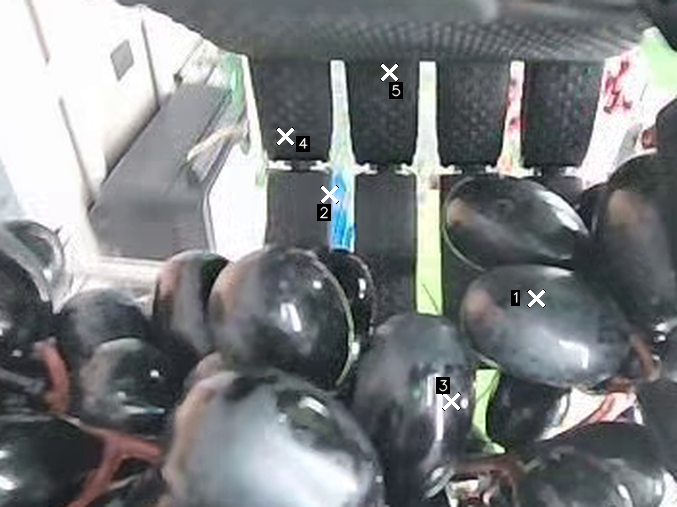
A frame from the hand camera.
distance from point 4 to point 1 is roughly 5.8 cm
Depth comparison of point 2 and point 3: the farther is point 2.
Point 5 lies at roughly 9.7 cm from the camera.
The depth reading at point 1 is 7.4 cm.
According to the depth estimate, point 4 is 11.1 cm from the camera.
